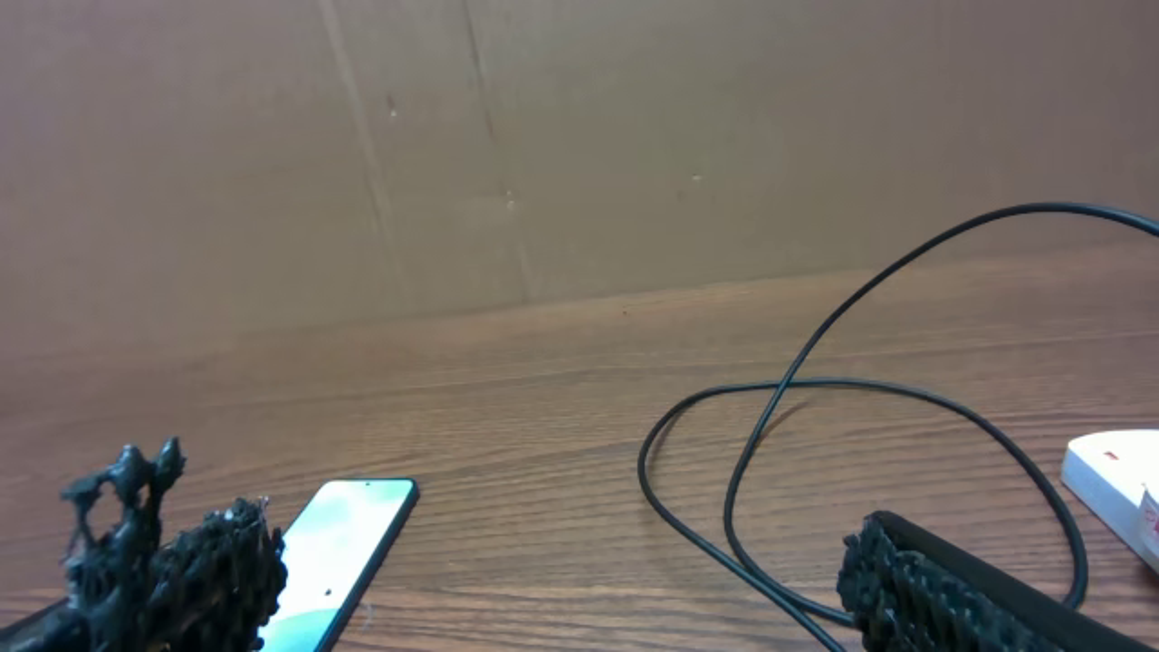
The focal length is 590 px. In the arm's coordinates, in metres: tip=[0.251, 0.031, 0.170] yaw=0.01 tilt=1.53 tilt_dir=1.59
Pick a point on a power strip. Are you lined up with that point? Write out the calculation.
Power strip: at (1109, 464)
Where the gripper would land if it went straight down: below the image
Error right in the image ≈ 0.235 m
Error up in the image ≈ 0.156 m
Image right, in the arm's axes = (cos(yaw), sin(yaw)) = (cos(0.01), sin(0.01)) = (1.000, 0.010)
Image up, in the arm's axes = (-sin(yaw), cos(yaw)) = (-0.010, 1.000)
Move = error right × image right + error up × image up = 0.235 × (1.000, 0.010) + 0.156 × (-0.010, 1.000) = (0.233, 0.158) m
Target = tip + move = (0.251, 0.031) + (0.233, 0.158) = (0.484, 0.189) m
Length of the move = √(0.233² + 0.158²) = 0.282 m
Lined up (within 0.02 m)? 0.282 ≥ 0.02, so no
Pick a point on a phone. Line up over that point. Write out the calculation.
Phone: at (348, 524)
Where the gripper would land if it went straight down: below the image
Error right in the image ≈ -0.177 m
Error up in the image ≈ 0.202 m
Image right, in the arm's axes = (cos(yaw), sin(yaw)) = (cos(0.01), sin(0.01)) = (1.000, 0.010)
Image up, in the arm's axes = (-sin(yaw), cos(yaw)) = (-0.010, 1.000)
Move = error right × image right + error up × image up = -0.177 × (1.000, 0.010) + 0.202 × (-0.010, 1.000) = (-0.179, 0.200) m
Target = tip + move = (0.251, 0.031) + (-0.179, 0.200) = (0.072, 0.231) m
Length of the move = √((-0.179)² + 0.200²) = 0.268 m
Already lined up (within 0.02 m)? 0.268 ≥ 0.02, so no
